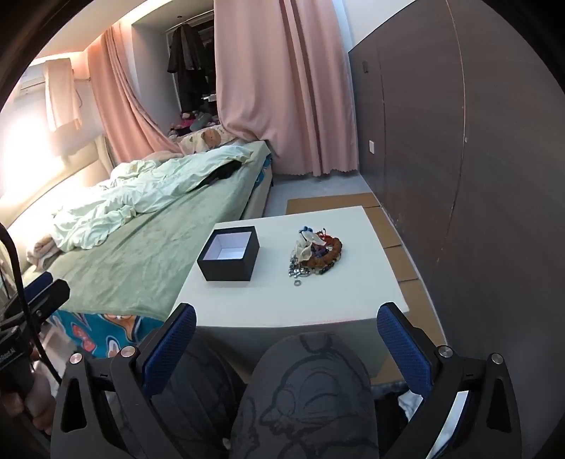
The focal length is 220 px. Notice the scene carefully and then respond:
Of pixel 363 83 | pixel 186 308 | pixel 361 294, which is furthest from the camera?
pixel 363 83

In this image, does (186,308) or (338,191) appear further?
(338,191)

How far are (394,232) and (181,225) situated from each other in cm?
108.6

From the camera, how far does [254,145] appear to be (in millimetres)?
1592

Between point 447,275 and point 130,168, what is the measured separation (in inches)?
80.90

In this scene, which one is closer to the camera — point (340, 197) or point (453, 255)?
point (453, 255)

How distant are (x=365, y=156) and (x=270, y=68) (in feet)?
3.533

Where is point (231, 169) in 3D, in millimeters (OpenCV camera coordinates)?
(-271, -377, 1038)

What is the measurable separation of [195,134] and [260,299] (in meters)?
2.023

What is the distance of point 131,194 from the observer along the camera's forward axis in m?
0.875

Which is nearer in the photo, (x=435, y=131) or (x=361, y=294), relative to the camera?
(x=361, y=294)

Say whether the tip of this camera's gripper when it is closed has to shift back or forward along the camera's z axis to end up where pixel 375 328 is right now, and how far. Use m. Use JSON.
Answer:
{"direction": "forward", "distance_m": 0.190}

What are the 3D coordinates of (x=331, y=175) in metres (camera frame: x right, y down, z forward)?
(0.444, -0.649, 1.978)

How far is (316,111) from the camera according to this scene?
153.0 centimetres

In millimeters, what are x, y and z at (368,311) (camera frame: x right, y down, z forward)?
(132, 108, 318)

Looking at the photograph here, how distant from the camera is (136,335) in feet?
1.202

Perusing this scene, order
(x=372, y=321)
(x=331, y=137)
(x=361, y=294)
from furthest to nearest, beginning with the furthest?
(x=331, y=137) → (x=361, y=294) → (x=372, y=321)

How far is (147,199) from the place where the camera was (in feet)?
2.843

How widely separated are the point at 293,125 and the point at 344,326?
172.6 cm

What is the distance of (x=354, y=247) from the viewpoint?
1.486 feet

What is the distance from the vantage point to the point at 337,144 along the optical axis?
1711 mm

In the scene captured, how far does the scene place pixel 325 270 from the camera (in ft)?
1.359

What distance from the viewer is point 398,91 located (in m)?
0.746

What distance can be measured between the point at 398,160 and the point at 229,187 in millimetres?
875

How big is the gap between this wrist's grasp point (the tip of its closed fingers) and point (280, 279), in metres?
0.294

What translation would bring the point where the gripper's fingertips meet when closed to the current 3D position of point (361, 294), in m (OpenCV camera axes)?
(0.130, 0.051, 0.218)

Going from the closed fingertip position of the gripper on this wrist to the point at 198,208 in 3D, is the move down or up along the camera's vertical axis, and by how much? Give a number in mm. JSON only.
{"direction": "up", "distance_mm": 170}
